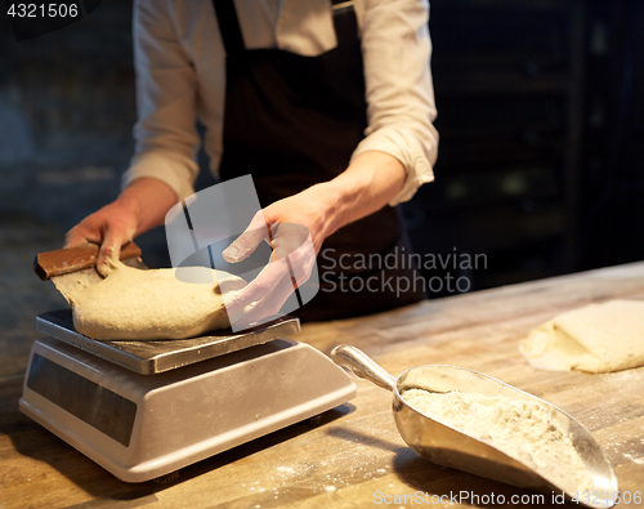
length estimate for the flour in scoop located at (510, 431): 0.219 m
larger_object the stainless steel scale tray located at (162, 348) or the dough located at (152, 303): the stainless steel scale tray
